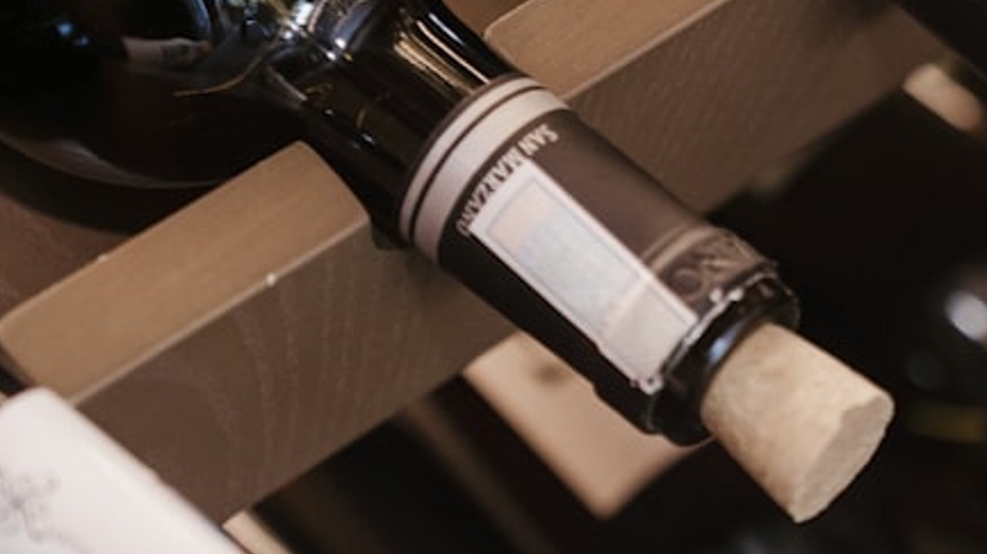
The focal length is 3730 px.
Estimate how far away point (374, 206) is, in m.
0.55
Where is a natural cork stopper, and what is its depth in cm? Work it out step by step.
Location: (794, 418)
Edge pixels: (728, 354), (855, 475)
Apparent span = √((855 - 728)² + (475 - 354)²) = 175 px
Physical span ≈ 2.4 cm
Distance = focal length × physical span / apparent span = 3730 × 2.4 / 175 = 51.2 cm
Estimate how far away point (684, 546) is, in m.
0.70
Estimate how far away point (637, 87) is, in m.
0.57
